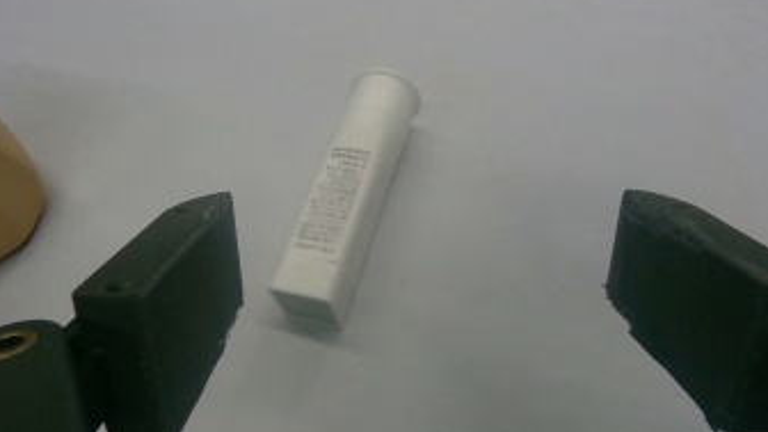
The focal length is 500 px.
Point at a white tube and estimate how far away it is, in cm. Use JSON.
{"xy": [318, 273], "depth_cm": 13.8}
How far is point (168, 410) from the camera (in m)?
0.071
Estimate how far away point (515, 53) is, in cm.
21.6
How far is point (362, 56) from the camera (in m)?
0.223
